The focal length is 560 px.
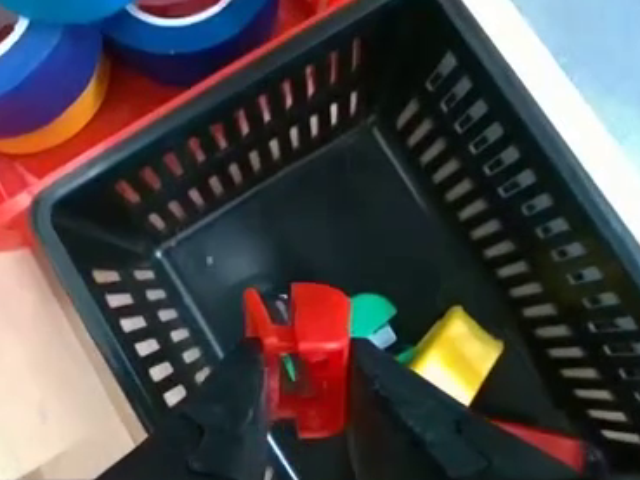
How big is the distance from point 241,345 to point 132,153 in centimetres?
5.7

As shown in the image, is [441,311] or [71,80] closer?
[71,80]

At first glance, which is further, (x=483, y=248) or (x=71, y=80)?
(x=483, y=248)

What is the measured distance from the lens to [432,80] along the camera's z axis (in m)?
0.155

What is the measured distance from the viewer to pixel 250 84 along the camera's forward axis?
13.3cm

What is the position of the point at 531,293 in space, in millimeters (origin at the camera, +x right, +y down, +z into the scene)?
(59, 15, 165)

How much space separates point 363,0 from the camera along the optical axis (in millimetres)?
137

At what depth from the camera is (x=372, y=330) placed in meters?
0.160

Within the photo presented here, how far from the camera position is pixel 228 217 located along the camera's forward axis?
0.179 meters

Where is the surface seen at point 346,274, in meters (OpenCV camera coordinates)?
(0.008, 0.011, 0.179)

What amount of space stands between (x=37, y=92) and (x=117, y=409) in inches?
3.94

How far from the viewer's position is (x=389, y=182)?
0.601 ft

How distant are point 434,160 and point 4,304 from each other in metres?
0.147

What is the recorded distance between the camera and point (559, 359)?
0.169 metres

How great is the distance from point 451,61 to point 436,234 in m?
0.057

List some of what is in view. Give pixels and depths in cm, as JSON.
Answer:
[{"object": "red stapler", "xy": [299, 363], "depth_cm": 9.7}, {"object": "black basket", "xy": [524, 300], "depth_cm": 16.9}]

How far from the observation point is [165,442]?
62 millimetres
